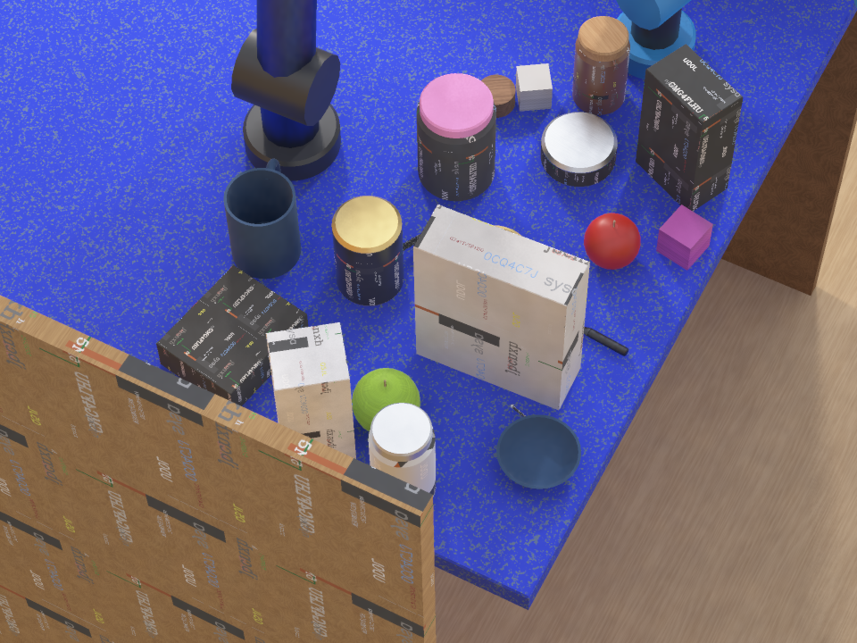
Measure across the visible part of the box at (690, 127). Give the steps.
Real size ≈ 10.8 cm
Edges: (640, 119), (735, 135)
Apparent size = √((735 - 640)² + (135 - 119)²) = 96 px
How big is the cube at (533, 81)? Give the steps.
Real size ≈ 5.0 cm
Edges: (532, 65), (536, 109)
Apparent size = √((536 - 532)² + (109 - 65)²) = 44 px
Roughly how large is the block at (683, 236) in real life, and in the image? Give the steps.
Real size ≈ 5.7 cm
Edges: (670, 259), (697, 215)
Apparent size = √((697 - 670)² + (259 - 215)²) = 52 px
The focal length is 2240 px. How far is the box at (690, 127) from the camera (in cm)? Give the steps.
Distance = focal length × real size / apparent size = 2240 × 10.8 / 96 = 252.0 cm
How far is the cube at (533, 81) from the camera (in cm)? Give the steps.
Distance = focal length × real size / apparent size = 2240 × 5.0 / 44 = 254.5 cm
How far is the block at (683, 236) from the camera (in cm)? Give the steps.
Distance = focal length × real size / apparent size = 2240 × 5.7 / 52 = 245.5 cm
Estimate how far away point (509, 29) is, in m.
2.632
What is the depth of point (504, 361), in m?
2.324
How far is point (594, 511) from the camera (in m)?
3.157
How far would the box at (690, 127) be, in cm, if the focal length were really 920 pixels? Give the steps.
Distance = focal length × real size / apparent size = 920 × 10.8 / 96 = 103.5 cm
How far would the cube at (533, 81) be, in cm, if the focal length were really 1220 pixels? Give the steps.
Distance = focal length × real size / apparent size = 1220 × 5.0 / 44 = 138.6 cm
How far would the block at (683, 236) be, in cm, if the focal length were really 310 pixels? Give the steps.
Distance = focal length × real size / apparent size = 310 × 5.7 / 52 = 34.0 cm
